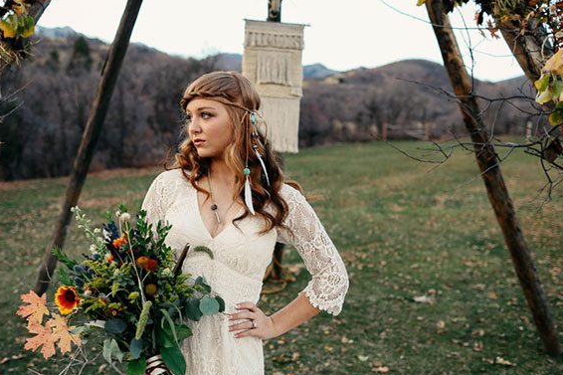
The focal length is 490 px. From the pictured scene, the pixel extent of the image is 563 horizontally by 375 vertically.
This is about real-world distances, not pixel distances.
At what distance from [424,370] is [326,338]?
1.09 meters

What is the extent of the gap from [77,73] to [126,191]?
12.1 meters

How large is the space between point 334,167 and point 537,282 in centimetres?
1486

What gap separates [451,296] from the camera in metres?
6.64

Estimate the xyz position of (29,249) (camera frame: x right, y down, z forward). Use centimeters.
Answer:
(-457, 112, 861)

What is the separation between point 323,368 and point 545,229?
7264 millimetres

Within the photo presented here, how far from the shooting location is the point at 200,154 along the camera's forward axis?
7.42 ft

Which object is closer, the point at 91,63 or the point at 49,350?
the point at 49,350

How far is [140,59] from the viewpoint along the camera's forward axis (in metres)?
27.5

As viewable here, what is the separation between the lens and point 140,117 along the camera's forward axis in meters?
22.4

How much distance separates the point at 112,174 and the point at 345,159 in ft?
32.4

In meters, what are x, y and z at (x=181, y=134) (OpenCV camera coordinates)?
(-0.56, -0.29, 2.76)

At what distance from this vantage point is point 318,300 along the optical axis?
7.67 ft

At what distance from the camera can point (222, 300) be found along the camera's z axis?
6.34 ft

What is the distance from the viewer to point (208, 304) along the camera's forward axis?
73.0 inches

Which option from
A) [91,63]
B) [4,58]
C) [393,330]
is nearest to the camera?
[4,58]

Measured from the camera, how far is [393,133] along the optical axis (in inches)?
1232

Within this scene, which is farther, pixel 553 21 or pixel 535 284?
pixel 535 284

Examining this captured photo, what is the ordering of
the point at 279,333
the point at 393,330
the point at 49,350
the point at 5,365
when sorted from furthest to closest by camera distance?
the point at 393,330 → the point at 5,365 → the point at 279,333 → the point at 49,350

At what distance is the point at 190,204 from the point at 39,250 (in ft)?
24.9

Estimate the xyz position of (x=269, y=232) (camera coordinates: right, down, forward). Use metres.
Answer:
(-0.06, 0.20, 2.23)

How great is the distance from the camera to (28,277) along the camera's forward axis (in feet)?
23.3

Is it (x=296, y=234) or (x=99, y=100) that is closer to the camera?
(x=296, y=234)
